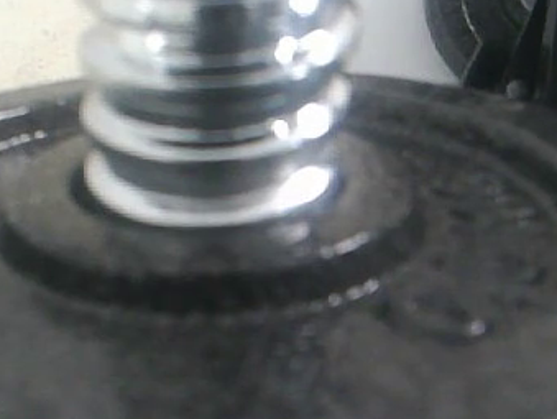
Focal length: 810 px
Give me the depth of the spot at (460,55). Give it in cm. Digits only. 33.1
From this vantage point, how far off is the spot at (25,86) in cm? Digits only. 33.9
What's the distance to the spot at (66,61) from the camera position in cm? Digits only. 34.2
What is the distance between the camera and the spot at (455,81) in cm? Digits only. 34.2
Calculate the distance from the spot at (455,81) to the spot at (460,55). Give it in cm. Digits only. 1.4
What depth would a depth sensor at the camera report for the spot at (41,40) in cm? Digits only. 34.3
